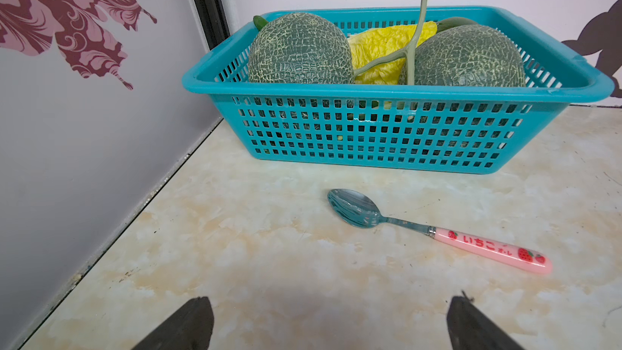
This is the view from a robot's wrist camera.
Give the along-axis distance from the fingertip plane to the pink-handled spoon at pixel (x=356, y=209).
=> 118 mm.
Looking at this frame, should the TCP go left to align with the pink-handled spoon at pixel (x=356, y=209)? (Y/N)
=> N.
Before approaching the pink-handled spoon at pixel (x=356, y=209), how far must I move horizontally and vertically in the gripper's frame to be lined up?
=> 29 mm right; 37 mm down.
